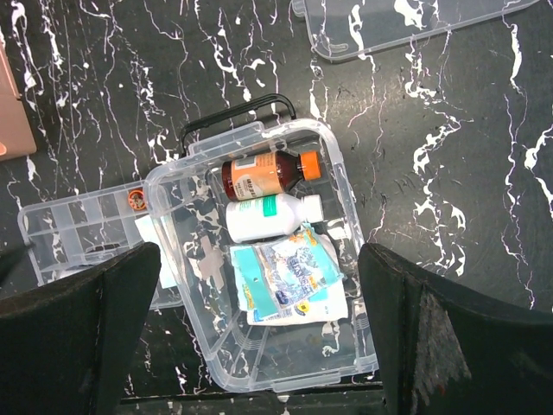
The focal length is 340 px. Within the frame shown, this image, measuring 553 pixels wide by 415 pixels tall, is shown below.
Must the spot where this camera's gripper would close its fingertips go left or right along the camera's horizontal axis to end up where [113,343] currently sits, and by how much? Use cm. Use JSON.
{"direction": "left", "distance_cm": 4.2}

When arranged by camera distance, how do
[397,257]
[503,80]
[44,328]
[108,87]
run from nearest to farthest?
[44,328], [397,257], [503,80], [108,87]

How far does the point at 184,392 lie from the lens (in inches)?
18.50

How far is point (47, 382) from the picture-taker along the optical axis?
0.07 meters

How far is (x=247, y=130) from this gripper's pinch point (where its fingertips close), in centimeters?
13.7

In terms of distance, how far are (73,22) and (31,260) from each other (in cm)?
31.2

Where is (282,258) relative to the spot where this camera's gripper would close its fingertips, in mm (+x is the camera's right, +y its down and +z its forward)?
(13, 32, 201)

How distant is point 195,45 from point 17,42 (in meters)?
0.22

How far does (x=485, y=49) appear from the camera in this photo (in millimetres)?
327

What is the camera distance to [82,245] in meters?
0.45

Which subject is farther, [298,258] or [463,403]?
[298,258]

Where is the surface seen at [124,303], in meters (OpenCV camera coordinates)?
(-0.050, 0.031, 0.111)

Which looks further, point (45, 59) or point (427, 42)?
point (45, 59)

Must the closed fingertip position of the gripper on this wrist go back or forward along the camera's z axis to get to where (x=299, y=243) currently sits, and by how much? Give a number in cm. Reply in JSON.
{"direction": "forward", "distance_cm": 20.0}

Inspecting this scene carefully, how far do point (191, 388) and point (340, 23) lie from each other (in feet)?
1.60

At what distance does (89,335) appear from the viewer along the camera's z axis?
9.0 centimetres

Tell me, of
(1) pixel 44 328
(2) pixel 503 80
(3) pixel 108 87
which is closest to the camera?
(1) pixel 44 328

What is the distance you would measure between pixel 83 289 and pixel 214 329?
0.837ft

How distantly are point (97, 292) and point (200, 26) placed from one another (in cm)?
35.3

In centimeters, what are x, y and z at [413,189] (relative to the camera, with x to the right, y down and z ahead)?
(14.7, -2.3, 36.5)

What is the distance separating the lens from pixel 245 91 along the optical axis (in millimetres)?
373

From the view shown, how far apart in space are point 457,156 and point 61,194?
47.6cm

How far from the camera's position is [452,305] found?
78mm

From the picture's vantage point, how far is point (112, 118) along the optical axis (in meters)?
0.40

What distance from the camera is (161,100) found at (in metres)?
0.39

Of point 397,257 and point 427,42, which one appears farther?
point 427,42

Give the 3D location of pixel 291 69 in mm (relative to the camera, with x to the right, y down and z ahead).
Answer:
(15, -150, 360)
